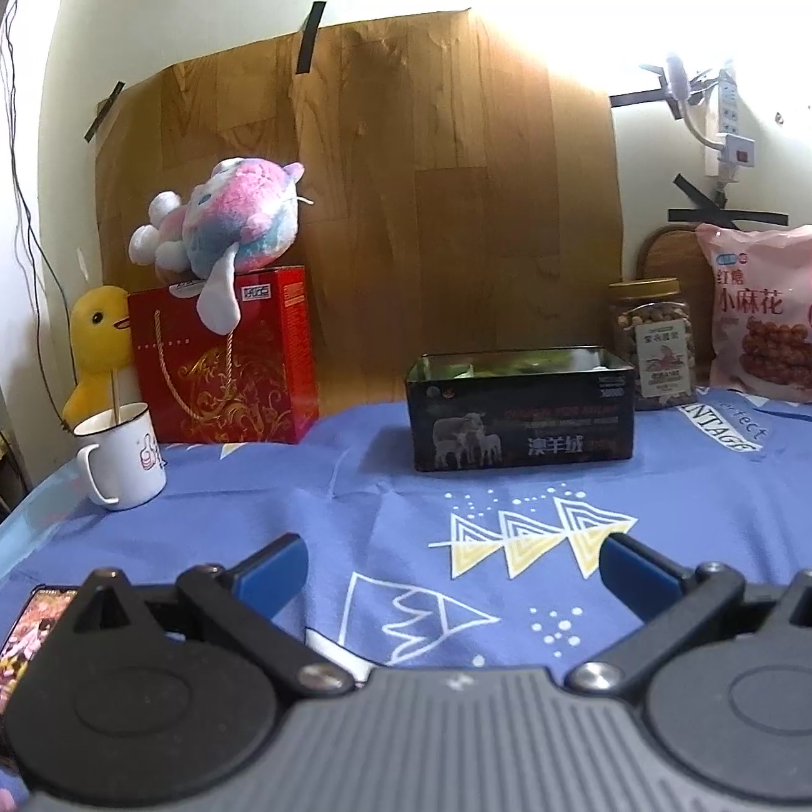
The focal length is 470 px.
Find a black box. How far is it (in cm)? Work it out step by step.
Location: (564, 404)
Edges: (409, 414), (633, 401)
Apparent span = sqrt((633 - 409)**2 + (414 - 401)**2) = 224 px
Actual span ~ 19.5 cm
Distance = focal length * actual span / apparent span = 470 * 19.5 / 224 = 40.9 cm
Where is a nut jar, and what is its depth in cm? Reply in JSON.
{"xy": [651, 316], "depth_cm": 49.8}
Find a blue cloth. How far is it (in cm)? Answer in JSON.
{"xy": [463, 568], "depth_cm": 28.5}
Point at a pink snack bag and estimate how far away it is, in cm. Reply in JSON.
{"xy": [779, 345], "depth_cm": 46.7}
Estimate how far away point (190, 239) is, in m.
0.395
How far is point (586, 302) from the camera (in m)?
0.578
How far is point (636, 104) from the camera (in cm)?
47.7
